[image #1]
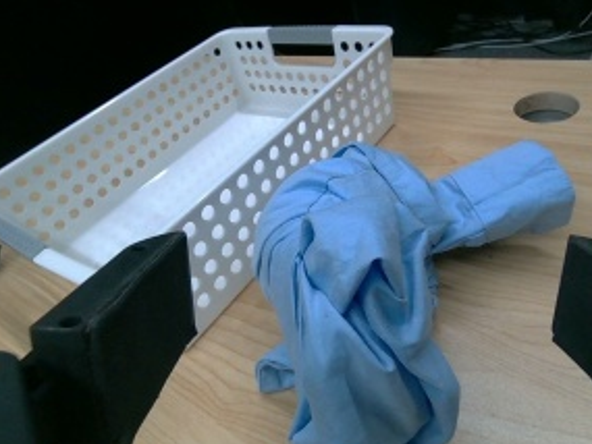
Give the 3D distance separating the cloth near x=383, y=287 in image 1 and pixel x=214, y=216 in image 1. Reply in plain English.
distance from the cloth near x=383, y=287 in image 1 to pixel x=214, y=216 in image 1 is roughly 14.9 cm
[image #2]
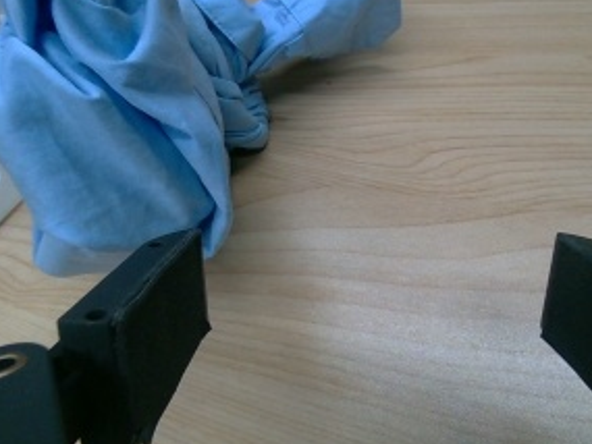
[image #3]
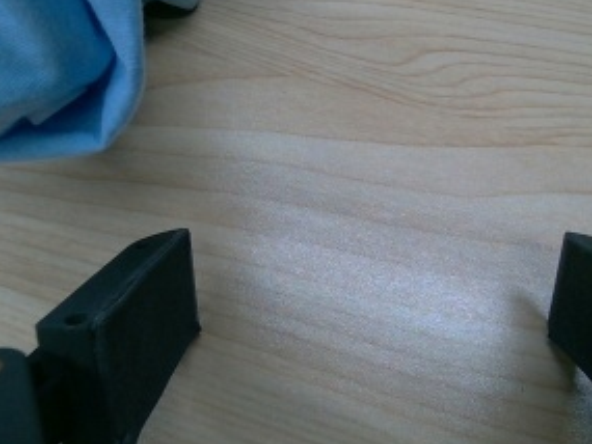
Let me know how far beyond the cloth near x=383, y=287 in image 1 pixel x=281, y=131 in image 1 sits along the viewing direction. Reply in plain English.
The front-to-back separation from the cloth near x=383, y=287 in image 1 back to pixel x=281, y=131 in image 1 is 14.6 cm.
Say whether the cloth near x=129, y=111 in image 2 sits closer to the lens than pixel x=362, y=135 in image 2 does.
yes
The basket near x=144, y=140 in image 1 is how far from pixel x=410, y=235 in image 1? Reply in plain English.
Measured in 3D, the distance from pixel x=410, y=235 in image 1 to the basket near x=144, y=140 in image 1 is 34.1 cm.
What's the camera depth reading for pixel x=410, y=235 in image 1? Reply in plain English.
The camera is separated from pixel x=410, y=235 in image 1 by 15.9 cm.
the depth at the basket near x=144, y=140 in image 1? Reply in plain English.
The basket near x=144, y=140 in image 1 is at a depth of 43.6 cm.
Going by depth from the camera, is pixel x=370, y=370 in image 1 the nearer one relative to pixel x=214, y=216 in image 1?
yes
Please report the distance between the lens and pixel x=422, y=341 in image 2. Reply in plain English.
The camera is separated from pixel x=422, y=341 in image 2 by 14.1 cm.
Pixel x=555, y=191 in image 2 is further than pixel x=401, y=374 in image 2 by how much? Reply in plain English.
Measured from the camera, pixel x=555, y=191 in image 2 sits behind pixel x=401, y=374 in image 2 by 2.4 cm.
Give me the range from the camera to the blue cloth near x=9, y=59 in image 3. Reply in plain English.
The range from the camera to the blue cloth near x=9, y=59 in image 3 is 6.5 cm.
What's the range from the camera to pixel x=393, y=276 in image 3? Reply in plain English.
Looking through the camera, pixel x=393, y=276 in image 3 is about 10.6 cm away.
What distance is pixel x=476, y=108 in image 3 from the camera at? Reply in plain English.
The camera depth at pixel x=476, y=108 in image 3 is 13.0 cm.
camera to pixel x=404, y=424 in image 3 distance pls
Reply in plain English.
The distance from the camera to pixel x=404, y=424 in image 3 is 9.1 cm.
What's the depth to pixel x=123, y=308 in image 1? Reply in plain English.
The distance between the lens and pixel x=123, y=308 in image 1 is 7.0 cm.
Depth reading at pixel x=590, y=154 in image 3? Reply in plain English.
The camera sees pixel x=590, y=154 in image 3 at a depth of 12.0 cm.
